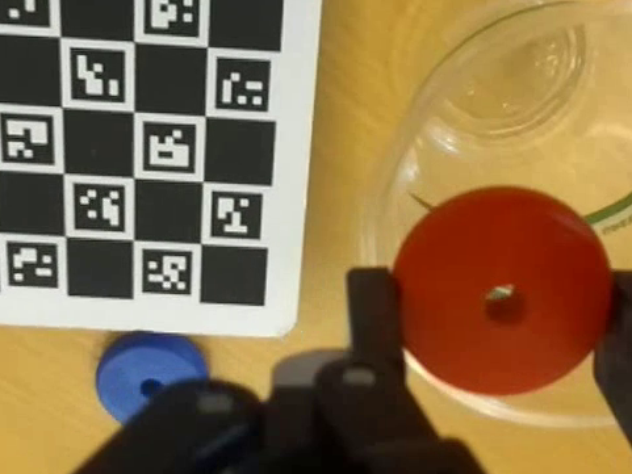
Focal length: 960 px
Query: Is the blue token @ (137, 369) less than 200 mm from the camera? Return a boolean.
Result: False
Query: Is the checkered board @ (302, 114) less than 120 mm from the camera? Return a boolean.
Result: False
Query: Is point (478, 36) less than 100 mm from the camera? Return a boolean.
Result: False
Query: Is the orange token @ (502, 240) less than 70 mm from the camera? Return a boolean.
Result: False
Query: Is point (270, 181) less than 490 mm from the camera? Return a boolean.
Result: True
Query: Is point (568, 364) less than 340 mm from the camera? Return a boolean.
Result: True
